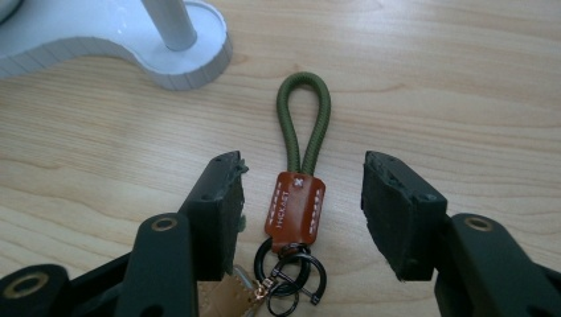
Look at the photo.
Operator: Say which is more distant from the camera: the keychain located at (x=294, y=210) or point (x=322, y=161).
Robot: Point (x=322, y=161), by depth.
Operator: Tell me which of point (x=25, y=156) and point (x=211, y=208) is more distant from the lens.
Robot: That's point (x=25, y=156).
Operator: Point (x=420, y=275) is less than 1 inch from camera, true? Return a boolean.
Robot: false
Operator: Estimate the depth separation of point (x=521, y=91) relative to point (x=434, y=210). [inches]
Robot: Looks like 4 inches.
